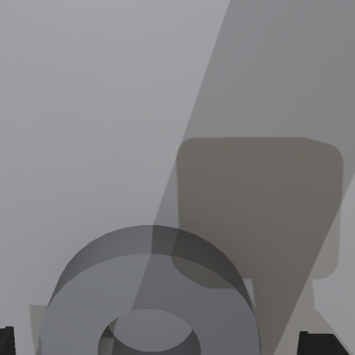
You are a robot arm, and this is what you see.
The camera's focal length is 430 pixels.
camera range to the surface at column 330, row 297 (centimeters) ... 15.2
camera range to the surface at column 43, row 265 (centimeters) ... 14.5
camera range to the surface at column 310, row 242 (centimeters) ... 14.5
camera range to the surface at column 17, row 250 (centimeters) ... 14.3
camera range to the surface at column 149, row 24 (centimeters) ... 12.1
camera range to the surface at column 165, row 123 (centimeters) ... 13.0
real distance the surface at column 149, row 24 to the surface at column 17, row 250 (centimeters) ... 8.5
